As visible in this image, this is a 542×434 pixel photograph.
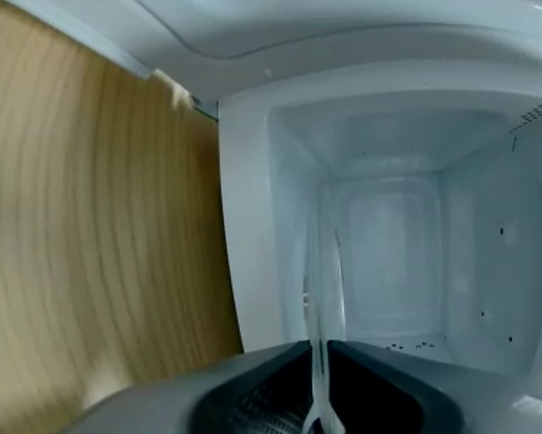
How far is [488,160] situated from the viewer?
15.3cm

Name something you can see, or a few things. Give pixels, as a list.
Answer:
- clear glass turntable plate (320, 290)

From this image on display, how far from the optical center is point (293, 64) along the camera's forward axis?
9.1 centimetres

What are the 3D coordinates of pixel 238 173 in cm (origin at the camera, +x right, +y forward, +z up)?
(-1.8, 12.0, 2.4)

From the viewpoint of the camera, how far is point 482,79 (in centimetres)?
6.8

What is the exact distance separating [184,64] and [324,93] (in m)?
0.069

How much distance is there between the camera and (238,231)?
0.394ft

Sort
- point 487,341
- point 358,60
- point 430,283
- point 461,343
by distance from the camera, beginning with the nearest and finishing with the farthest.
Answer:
point 358,60 → point 487,341 → point 461,343 → point 430,283

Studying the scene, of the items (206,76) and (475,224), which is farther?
(475,224)

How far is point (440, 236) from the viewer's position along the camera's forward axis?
0.290m

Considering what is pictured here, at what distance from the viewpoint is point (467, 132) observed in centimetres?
13.4

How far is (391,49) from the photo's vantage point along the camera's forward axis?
72mm

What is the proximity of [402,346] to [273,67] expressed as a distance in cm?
41.0

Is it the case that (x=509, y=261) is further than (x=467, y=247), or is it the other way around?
(x=467, y=247)

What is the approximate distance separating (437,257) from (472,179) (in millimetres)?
158

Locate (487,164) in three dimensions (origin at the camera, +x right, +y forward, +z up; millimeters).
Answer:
(222, 158, 63)

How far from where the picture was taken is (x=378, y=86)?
92mm

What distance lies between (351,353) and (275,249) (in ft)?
0.208
